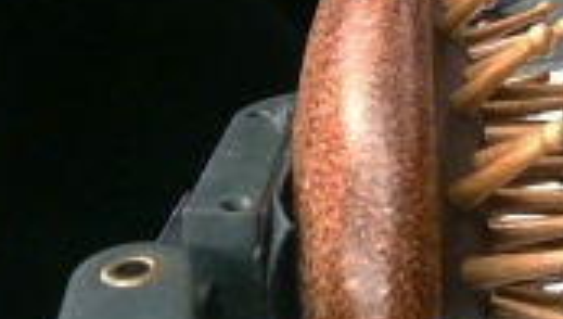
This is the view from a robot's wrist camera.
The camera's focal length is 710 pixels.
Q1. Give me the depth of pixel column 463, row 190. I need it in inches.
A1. About 3.4 in.

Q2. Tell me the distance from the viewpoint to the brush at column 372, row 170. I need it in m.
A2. About 0.071 m.

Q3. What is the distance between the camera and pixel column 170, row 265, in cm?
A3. About 7.6 cm.

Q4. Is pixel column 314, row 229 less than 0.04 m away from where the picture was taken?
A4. No.

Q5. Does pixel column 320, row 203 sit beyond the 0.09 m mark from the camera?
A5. No.

